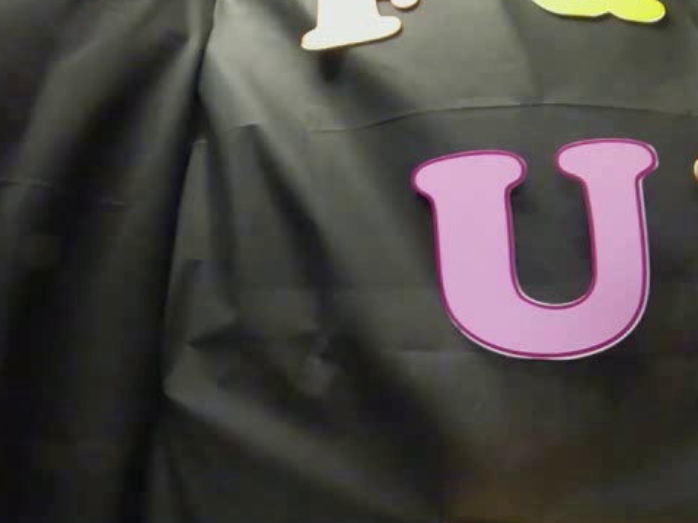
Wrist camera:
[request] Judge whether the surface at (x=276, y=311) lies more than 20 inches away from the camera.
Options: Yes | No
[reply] Yes
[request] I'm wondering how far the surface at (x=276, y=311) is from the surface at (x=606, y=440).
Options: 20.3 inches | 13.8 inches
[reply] 20.3 inches
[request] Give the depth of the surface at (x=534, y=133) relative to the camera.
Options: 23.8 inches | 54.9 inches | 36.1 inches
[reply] 23.8 inches
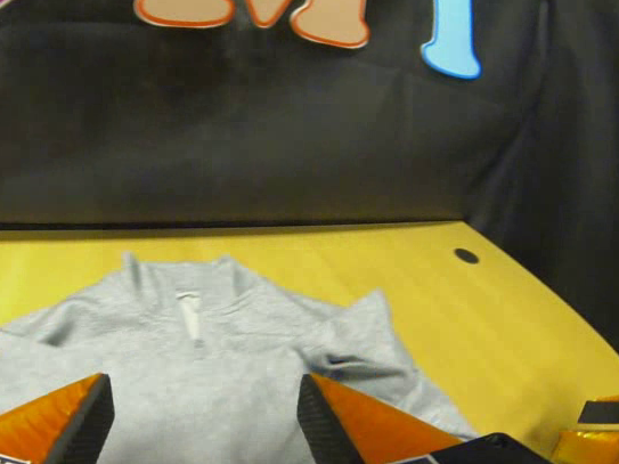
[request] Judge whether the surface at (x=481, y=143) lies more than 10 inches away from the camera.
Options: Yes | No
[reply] Yes
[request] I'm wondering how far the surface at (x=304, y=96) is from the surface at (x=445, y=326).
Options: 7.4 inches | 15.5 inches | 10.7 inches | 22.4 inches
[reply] 15.5 inches
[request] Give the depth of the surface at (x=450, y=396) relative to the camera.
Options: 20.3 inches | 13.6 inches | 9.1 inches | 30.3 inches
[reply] 13.6 inches
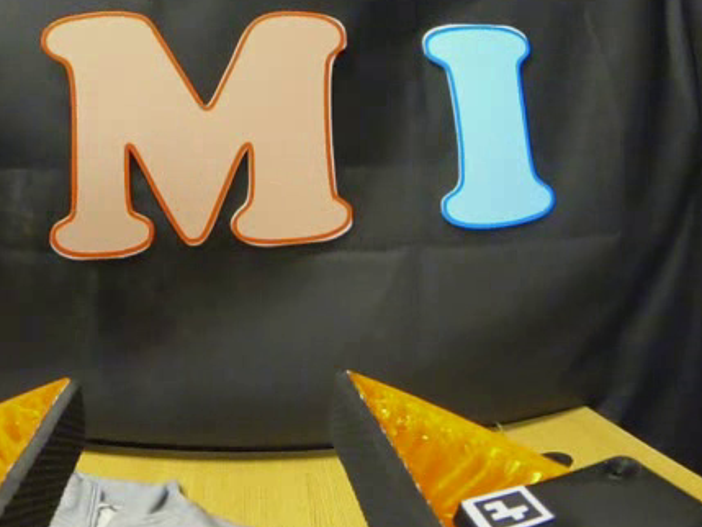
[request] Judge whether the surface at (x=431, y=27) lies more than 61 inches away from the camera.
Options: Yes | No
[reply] No
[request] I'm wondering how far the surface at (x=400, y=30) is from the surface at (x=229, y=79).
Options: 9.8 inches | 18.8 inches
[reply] 9.8 inches
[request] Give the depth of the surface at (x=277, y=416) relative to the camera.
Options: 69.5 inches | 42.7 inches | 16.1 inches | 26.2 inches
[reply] 26.2 inches
